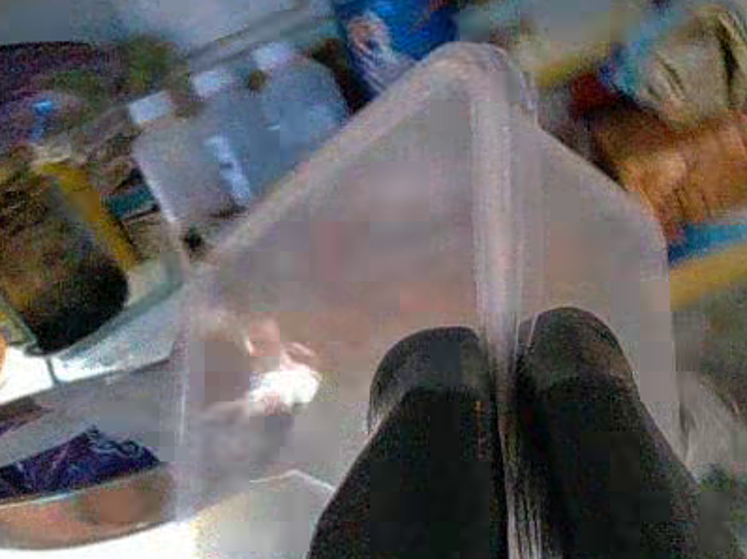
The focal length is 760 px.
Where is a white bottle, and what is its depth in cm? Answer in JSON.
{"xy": [303, 104], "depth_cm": 41.6}
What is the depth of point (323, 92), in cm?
41.4
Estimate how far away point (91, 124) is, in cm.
39.2
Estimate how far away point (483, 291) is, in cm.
10.0
